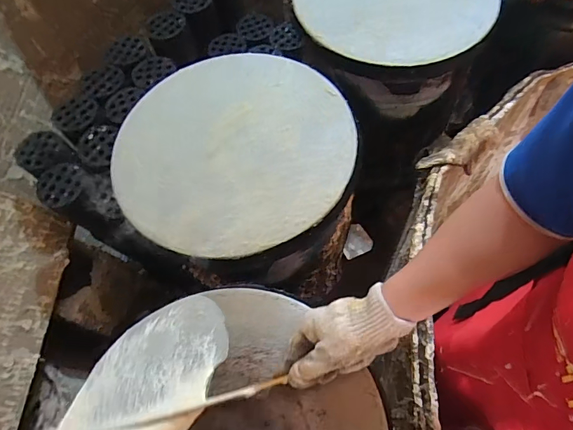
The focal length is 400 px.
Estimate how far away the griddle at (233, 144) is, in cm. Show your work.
Opposite edges: (111, 156), (356, 156)
Physical size ≈ 39.1 cm
Size in pixels = 356 - 111 = 245 px
Depth = focal length * physical size / size in pixels = 400 * 39.1 / 245 = 63.8 cm
